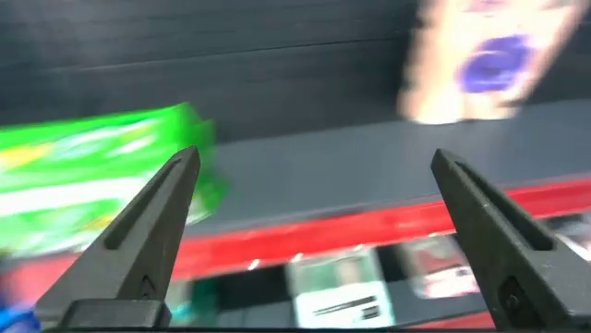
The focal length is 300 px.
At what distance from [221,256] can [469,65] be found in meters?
0.335

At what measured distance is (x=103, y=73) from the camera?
467 mm

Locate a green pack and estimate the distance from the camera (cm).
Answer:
[102,180], 25.2 cm

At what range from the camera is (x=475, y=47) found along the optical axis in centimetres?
31.8

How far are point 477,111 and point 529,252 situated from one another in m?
0.352

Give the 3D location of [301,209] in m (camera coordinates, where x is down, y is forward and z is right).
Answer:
(0.038, 0.297, 0.007)

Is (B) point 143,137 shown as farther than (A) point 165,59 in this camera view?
No

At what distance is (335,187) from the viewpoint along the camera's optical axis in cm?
30.9

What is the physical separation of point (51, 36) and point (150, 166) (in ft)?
1.114

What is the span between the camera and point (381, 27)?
47.1 centimetres

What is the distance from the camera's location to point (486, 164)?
0.322 m

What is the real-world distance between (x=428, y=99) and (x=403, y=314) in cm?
47.3

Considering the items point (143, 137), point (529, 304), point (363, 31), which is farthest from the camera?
point (363, 31)

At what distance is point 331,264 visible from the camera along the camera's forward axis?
2.341ft

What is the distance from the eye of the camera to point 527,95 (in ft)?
1.315

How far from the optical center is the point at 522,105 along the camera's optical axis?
386 millimetres

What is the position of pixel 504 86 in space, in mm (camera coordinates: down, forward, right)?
(-99, 351, 247)

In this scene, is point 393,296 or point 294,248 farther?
point 393,296
